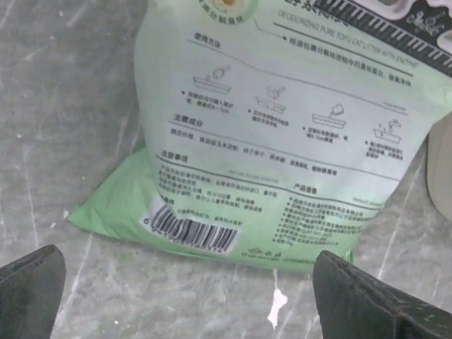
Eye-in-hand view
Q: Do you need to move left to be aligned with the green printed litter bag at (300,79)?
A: no
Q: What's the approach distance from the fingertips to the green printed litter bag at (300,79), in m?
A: 0.167
